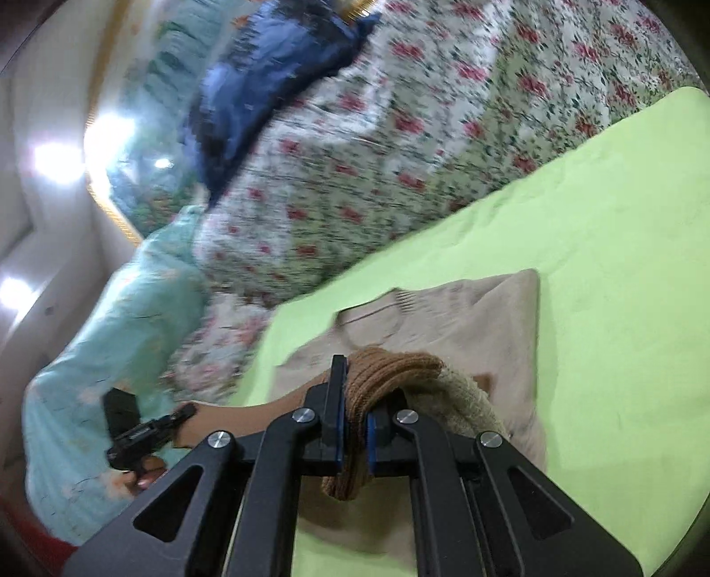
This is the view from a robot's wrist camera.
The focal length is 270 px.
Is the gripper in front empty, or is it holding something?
Holding brown ribbed fabric

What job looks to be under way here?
Someone seems to be folding or arranging clothing on a bed using grippers.

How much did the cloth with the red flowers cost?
The photo doesn't show a price, so I can't tell what it cost.

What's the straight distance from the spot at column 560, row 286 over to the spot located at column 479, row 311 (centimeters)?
9.4 cm.

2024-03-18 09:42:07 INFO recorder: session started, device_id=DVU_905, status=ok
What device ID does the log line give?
DVU_905

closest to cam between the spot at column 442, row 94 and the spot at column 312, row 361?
The spot at column 442, row 94.

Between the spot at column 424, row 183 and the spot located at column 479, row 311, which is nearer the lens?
The spot located at column 479, row 311.

